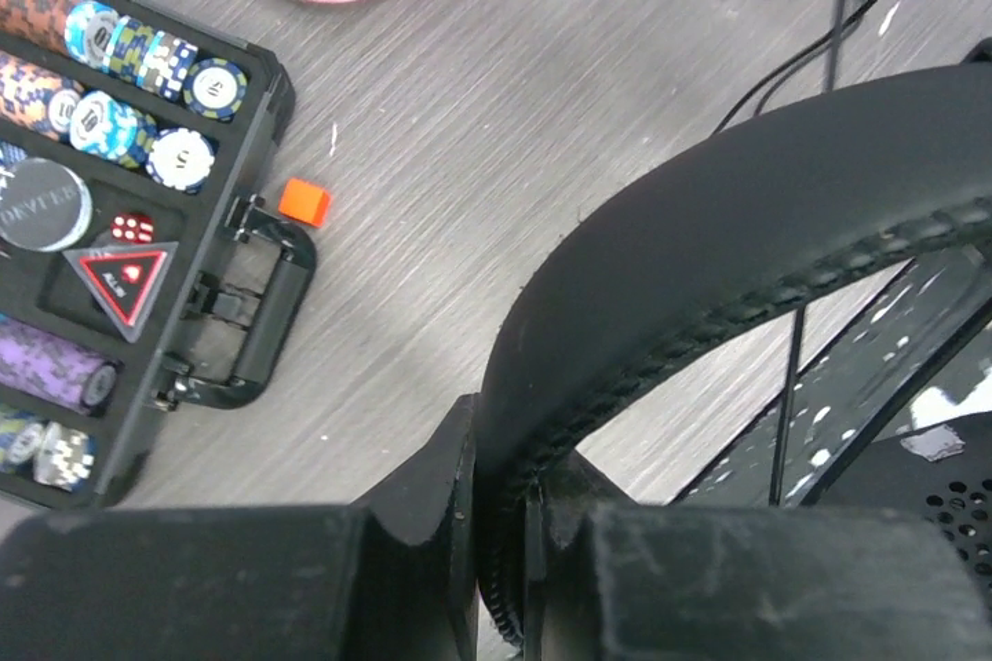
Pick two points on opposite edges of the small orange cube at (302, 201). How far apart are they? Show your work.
Actual span ~ 3.0 cm
Edges: (283, 195), (326, 209)
Apparent span = sqrt((326 - 283)**2 + (209 - 195)**2) = 45 px
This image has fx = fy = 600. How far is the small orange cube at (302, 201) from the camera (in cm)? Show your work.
Depth = focal length * actual span / apparent span = 600 * 3.0 / 45 = 40.0 cm
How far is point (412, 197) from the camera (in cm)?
44.5
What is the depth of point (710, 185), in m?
0.078
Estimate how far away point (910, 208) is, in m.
0.062
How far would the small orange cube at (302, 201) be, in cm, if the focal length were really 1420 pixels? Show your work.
Depth = focal length * actual span / apparent span = 1420 * 3.0 / 45 = 94.7 cm
